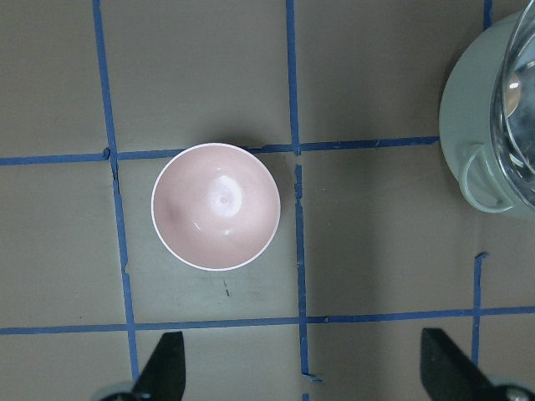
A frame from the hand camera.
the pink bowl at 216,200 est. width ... 15 centimetres
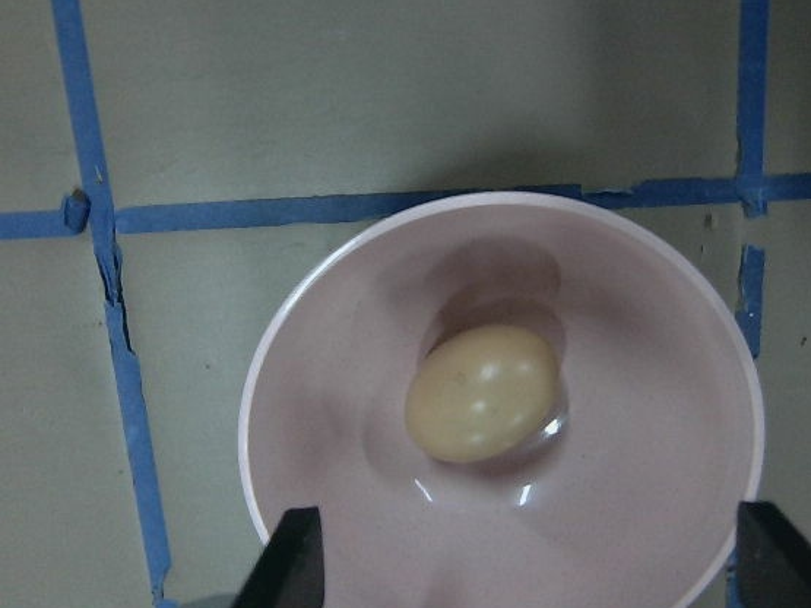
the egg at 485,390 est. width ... 6 centimetres
